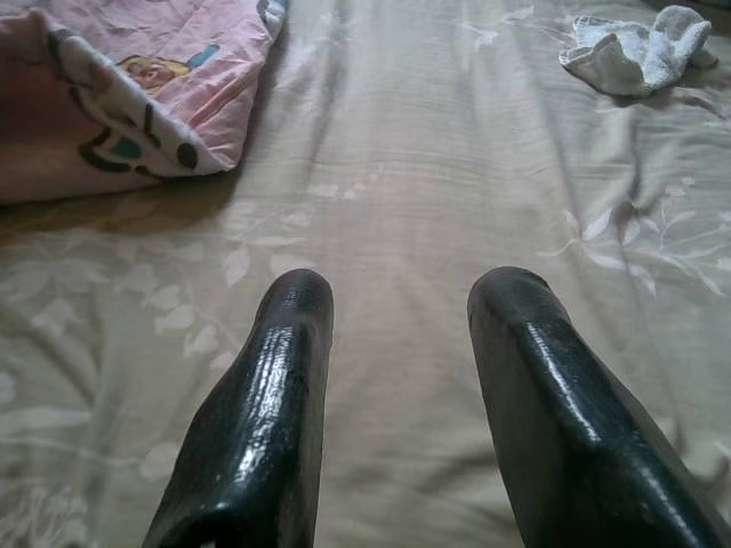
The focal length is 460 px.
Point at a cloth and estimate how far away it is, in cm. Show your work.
Position in the image: (625, 57)
Opposite edges: (560, 62), (703, 46)
Span in pixels = √((703 - 560)² + (62 - 46)²) = 144 px
Real span ≈ 16.4 cm
Distance = focal length · real span / span in pixels = 460 · 16.4 / 144 = 52.4 cm
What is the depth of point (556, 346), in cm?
6.9
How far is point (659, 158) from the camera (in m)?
0.45
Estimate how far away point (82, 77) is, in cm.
34.5
